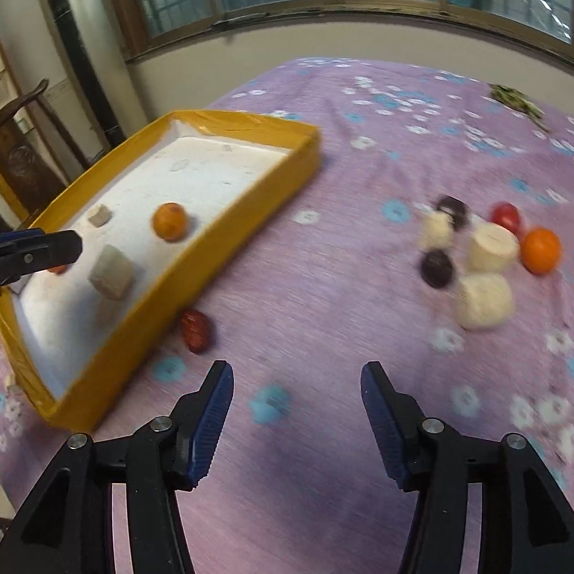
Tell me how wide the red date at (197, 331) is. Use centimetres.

~2.0 centimetres

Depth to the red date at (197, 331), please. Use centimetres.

~16.9 centimetres

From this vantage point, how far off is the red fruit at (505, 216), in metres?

~0.171 metres

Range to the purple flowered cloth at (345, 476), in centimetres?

~12.4 centimetres

